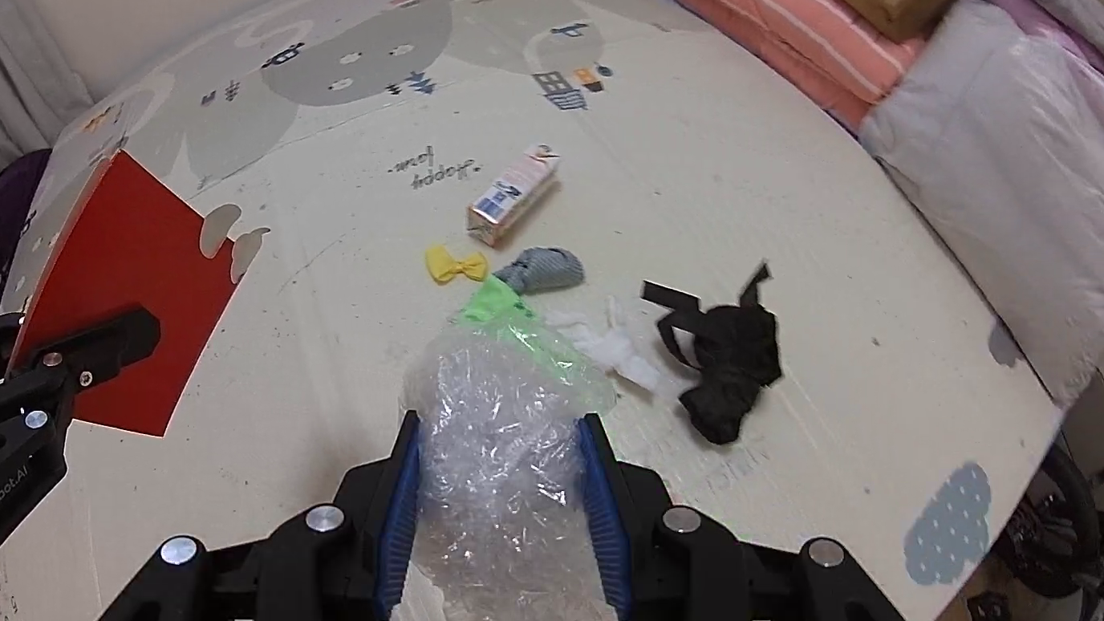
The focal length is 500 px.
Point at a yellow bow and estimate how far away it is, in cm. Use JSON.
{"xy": [456, 265], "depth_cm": 51.1}
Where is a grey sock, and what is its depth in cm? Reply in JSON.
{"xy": [543, 269], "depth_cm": 46.9}
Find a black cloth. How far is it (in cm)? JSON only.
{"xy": [728, 363], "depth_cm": 37.4}
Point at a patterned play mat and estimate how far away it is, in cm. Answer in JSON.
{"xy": [359, 108], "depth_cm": 68.5}
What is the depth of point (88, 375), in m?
0.11
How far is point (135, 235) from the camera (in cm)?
12.8
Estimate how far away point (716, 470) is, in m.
0.38
